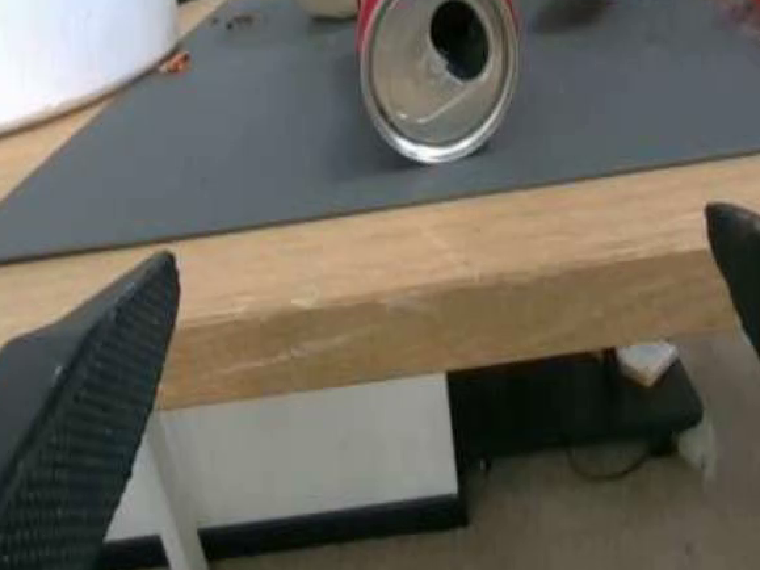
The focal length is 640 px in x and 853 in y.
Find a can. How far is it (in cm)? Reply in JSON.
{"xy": [436, 32], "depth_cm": 22.4}
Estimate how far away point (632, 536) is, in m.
1.009
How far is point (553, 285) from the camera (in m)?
0.169
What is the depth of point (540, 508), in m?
1.077
